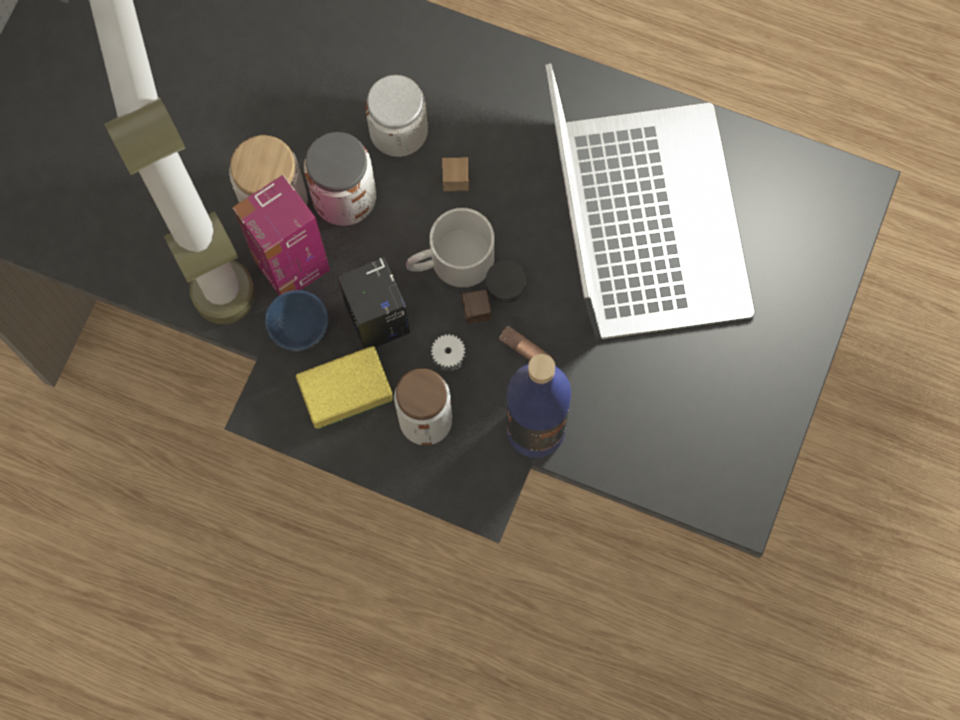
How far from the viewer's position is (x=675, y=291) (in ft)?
7.484

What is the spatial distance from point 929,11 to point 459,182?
1.432 metres

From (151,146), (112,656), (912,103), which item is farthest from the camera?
(912,103)

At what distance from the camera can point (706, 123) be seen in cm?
234.8

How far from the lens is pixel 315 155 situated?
221.2cm

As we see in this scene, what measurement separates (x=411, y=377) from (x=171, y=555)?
43.27 inches

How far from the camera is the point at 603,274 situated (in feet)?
7.509

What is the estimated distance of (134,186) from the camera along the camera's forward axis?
7.687 feet

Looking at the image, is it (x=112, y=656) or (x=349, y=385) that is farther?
(x=112, y=656)

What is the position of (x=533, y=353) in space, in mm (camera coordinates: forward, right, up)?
(2249, 70, 8)

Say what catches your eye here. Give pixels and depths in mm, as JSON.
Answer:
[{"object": "battery", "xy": [520, 343], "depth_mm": 2253}, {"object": "bottle", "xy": [538, 407], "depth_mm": 2029}]

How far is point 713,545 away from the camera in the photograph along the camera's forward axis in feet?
10.022

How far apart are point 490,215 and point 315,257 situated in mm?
255

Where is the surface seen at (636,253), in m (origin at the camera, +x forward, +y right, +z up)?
(2.297, 0.208, 0.142)

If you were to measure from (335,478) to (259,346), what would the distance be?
84.7cm

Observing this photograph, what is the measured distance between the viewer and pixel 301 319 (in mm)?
2282

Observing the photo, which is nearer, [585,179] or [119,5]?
[119,5]

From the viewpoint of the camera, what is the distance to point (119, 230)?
2.326m
